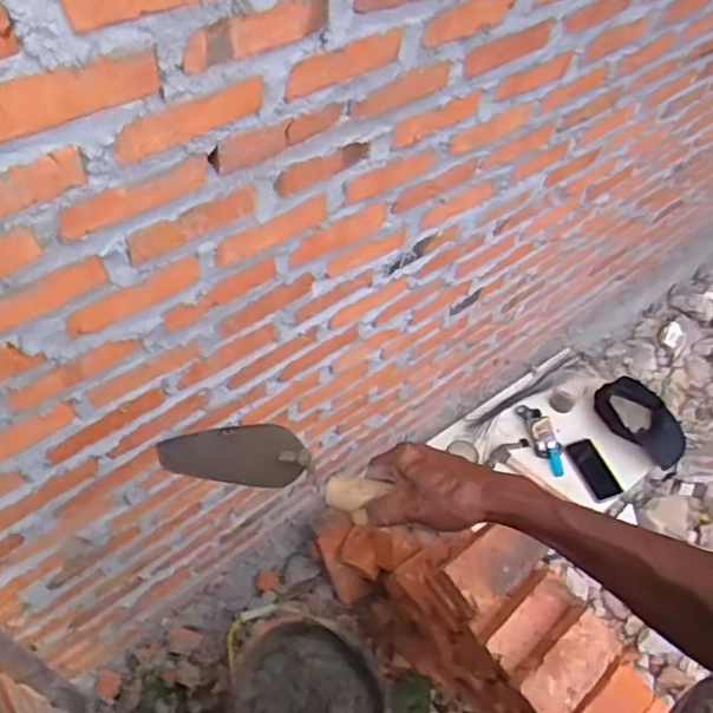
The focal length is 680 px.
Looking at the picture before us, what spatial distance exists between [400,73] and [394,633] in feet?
3.112

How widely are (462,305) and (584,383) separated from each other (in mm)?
517

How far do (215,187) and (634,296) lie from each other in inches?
57.95

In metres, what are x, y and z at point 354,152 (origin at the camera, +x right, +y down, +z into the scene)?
(-0.002, -0.236, 0.785)

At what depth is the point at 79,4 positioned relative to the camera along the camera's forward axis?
48.7 cm

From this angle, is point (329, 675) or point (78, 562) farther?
point (329, 675)

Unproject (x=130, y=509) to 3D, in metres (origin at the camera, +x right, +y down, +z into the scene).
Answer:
(-0.324, 0.219, 0.972)

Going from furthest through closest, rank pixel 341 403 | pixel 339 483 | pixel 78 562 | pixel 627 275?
pixel 627 275, pixel 341 403, pixel 78 562, pixel 339 483

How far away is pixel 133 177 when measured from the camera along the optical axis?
23.92 inches

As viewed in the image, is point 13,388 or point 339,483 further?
point 13,388

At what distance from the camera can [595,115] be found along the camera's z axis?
1.074 m

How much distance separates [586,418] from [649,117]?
0.665 meters

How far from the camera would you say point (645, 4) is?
0.950 meters

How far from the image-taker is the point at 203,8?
0.545 meters

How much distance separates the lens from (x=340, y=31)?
0.648 meters

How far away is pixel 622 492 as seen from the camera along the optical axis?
151.8cm

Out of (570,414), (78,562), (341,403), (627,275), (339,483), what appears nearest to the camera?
(339,483)

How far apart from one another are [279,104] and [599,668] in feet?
2.760

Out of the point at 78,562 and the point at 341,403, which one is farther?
the point at 341,403

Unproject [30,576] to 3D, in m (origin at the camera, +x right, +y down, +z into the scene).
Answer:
(-0.448, 0.302, 0.932)

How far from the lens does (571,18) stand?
86.6cm

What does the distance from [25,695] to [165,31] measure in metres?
0.925

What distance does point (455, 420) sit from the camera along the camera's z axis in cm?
159.8
